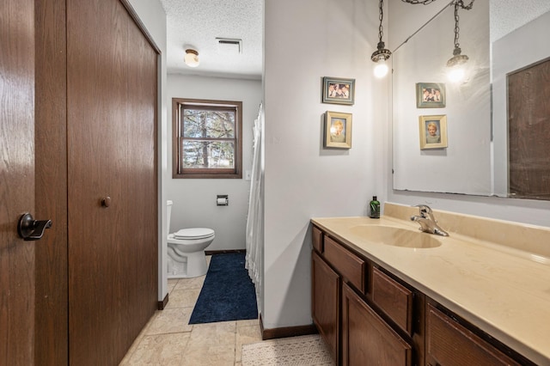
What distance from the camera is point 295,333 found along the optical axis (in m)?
1.53

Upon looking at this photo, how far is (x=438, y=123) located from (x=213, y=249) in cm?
285

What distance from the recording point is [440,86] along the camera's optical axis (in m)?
1.25

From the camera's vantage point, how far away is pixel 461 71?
1135 mm

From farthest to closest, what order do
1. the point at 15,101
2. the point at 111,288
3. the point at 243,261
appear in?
the point at 243,261, the point at 111,288, the point at 15,101

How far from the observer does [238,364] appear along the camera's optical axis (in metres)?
1.29

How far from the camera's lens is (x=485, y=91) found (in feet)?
3.34

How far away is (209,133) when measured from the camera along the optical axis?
3154 millimetres

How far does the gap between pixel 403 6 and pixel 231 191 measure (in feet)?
8.34

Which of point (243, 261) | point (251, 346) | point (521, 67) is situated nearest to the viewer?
point (521, 67)

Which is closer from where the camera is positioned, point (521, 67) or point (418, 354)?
point (418, 354)

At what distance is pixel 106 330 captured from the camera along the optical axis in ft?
3.81

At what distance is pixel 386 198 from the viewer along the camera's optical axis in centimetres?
166

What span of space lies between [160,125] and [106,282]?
3.89 feet

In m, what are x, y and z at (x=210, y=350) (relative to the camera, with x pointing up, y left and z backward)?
(-1.06, 0.40, -1.39)

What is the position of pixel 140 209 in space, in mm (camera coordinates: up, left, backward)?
(-181, 930, -1527)

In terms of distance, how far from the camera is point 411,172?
146cm

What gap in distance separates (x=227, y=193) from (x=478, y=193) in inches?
103

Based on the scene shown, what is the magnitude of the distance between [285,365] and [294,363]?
0.05m

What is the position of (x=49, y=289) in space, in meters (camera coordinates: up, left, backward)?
(-0.41, 0.86, -0.84)

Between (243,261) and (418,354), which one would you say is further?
(243,261)

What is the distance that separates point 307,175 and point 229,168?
6.08 feet

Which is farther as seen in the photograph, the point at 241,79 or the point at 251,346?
the point at 241,79
